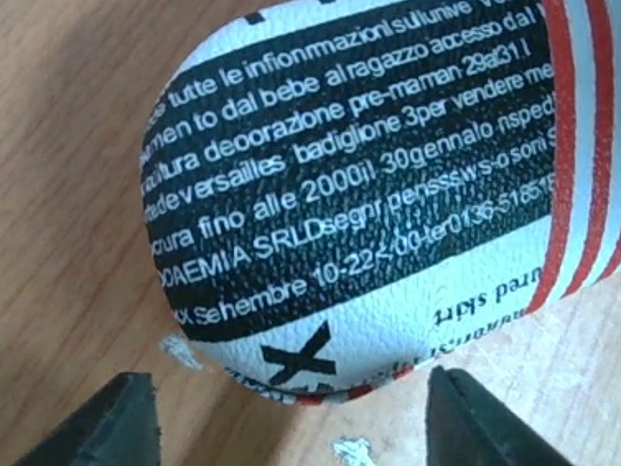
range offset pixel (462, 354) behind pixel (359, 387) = 33 millimeters
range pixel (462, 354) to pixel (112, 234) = 70 millimeters
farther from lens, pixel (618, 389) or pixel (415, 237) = Pixel (618, 389)
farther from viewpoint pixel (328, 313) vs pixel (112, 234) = Pixel (112, 234)
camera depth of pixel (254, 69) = 86 millimeters
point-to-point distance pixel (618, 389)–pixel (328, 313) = 85 millimeters
